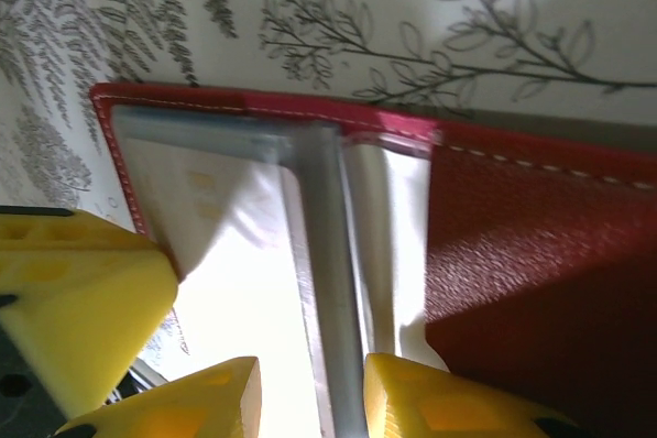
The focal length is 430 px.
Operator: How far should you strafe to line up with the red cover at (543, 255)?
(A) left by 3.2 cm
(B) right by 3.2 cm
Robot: B
